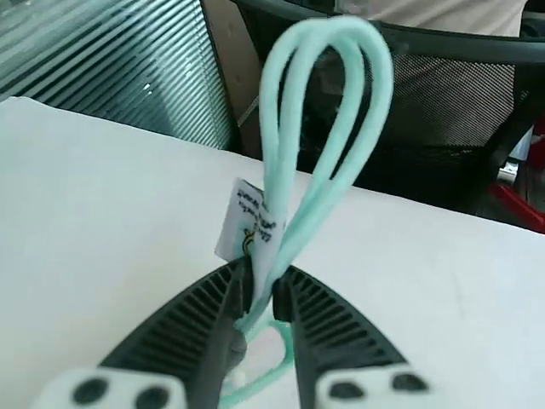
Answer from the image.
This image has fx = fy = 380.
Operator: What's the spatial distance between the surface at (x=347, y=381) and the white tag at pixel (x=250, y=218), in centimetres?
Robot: 7.7 cm
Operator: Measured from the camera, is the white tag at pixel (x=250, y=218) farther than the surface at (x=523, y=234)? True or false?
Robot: False
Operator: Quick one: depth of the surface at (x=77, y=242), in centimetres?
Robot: 46.3 cm
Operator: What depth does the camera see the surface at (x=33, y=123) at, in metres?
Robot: 0.602 m
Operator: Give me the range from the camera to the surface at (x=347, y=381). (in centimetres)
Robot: 7.7 cm
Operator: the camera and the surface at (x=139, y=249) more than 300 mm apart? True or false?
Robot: True
